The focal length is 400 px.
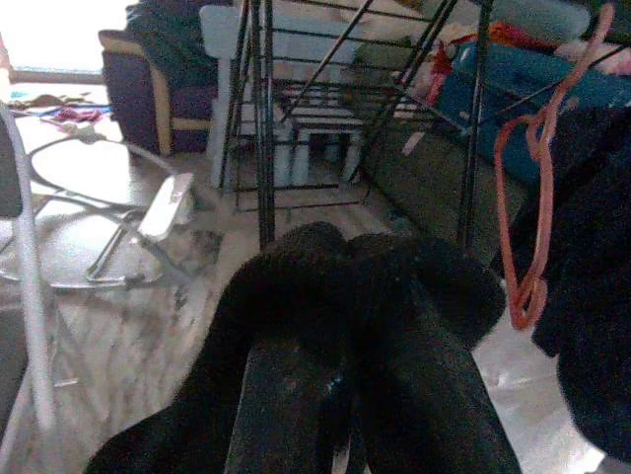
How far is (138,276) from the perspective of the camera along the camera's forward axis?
1055 millimetres

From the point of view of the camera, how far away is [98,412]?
0.799 metres

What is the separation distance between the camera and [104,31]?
1.359m

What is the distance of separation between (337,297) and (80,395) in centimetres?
95.7

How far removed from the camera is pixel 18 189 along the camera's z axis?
0.401m

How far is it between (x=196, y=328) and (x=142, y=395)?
20.5 centimetres

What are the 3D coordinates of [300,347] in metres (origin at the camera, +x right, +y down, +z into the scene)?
(-0.003, 0.017, 0.061)

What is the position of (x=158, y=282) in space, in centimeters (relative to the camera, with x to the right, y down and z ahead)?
(-42.1, 12.0, 105.0)

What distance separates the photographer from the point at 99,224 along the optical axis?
4.135 feet

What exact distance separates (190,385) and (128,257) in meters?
1.206

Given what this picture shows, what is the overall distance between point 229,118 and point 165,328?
625 millimetres

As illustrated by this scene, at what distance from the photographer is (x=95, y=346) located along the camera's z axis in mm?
917

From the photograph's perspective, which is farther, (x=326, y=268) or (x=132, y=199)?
(x=132, y=199)

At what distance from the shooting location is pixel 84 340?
0.924 metres

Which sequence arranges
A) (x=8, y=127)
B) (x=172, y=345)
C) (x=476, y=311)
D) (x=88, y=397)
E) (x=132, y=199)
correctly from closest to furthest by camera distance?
(x=476, y=311) → (x=8, y=127) → (x=88, y=397) → (x=172, y=345) → (x=132, y=199)

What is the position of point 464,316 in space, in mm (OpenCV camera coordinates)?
(31, 17, 85)

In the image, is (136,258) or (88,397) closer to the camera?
(88,397)

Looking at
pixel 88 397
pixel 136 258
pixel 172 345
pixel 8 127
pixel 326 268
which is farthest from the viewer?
pixel 136 258

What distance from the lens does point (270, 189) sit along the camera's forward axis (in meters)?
0.841

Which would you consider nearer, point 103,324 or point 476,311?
point 476,311

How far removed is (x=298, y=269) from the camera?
0.064m

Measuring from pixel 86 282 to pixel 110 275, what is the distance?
2.48 inches

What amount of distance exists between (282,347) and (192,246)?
4.124 feet
